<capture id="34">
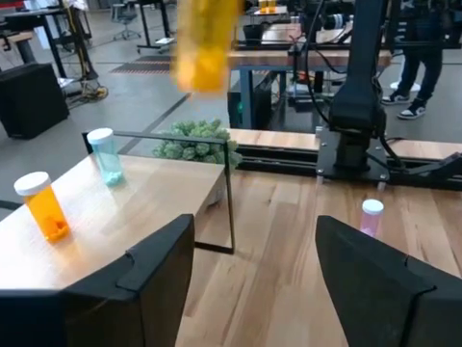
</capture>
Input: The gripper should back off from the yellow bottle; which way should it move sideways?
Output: right
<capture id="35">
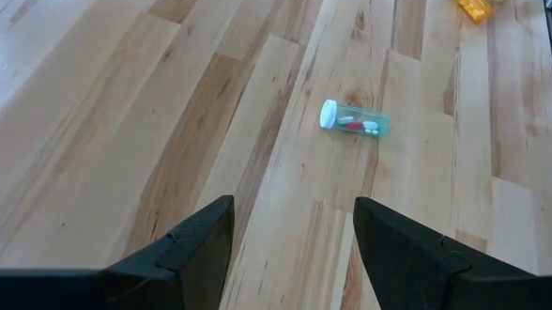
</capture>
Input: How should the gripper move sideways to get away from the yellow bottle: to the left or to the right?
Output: left
